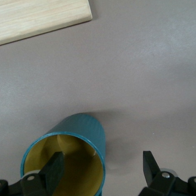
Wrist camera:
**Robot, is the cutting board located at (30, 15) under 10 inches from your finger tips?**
yes

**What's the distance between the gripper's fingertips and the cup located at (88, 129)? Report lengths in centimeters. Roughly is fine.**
around 3 centimeters

